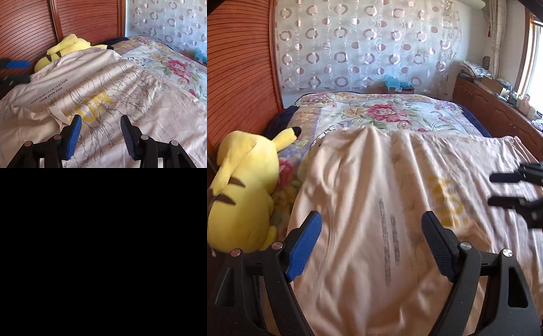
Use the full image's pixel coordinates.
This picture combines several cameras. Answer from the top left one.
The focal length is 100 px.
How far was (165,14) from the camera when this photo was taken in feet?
4.00

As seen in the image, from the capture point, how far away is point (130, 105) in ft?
0.61

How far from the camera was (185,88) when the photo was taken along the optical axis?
1.847 ft

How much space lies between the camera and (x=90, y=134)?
0.483 ft

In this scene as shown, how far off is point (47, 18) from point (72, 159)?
2.491 ft

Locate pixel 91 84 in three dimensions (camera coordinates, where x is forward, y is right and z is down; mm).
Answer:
(218, -24, 2)

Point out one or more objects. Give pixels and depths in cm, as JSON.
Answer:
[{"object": "yellow letters", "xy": [89, 115], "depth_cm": 17.5}]

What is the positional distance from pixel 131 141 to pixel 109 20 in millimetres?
1074

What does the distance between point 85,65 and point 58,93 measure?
3.87 inches

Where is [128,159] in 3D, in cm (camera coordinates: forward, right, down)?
(11.6, 3.5, 10.3)

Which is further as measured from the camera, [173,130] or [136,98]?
[136,98]

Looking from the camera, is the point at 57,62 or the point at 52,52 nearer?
the point at 57,62

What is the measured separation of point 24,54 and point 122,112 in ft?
2.31

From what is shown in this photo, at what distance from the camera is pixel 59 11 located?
0.54 metres

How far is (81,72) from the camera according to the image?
255 millimetres

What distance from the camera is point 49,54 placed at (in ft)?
1.63

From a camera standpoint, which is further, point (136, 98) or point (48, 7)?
point (48, 7)

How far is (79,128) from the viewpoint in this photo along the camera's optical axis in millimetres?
96
